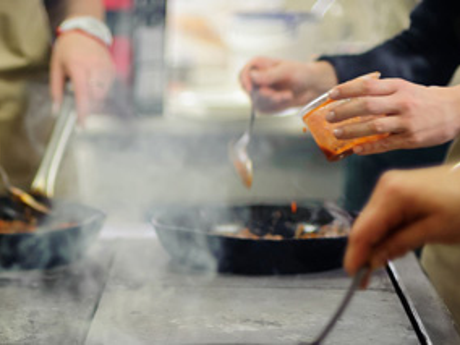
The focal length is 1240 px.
Is the breadth of the plastic container smaller than 0.05 m? Return a boolean.
Answer: false
Find the distance between the plastic container and the camera. Use m. Use a full sentence.
Answer: The plastic container lies at roughly 1.31 m from the camera.
